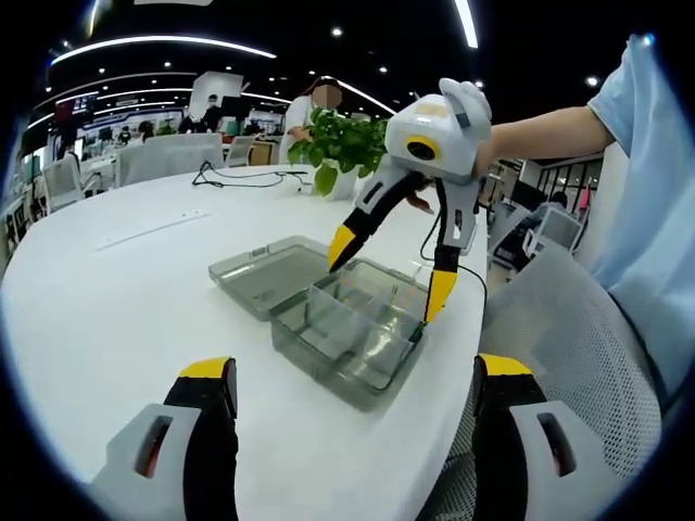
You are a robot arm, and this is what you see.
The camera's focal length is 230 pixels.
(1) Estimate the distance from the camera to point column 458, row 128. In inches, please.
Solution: around 5.1 inches
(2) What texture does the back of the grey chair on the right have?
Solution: Mesh with small holes
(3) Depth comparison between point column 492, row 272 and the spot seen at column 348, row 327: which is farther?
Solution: point column 492, row 272
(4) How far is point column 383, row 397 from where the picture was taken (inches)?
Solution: around 6.9 inches
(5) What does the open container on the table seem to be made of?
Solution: Translucent grey plastic
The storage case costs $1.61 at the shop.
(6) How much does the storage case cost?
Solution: $1.61
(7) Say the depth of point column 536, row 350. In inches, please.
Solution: around 7.4 inches
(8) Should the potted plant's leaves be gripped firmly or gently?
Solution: Gently
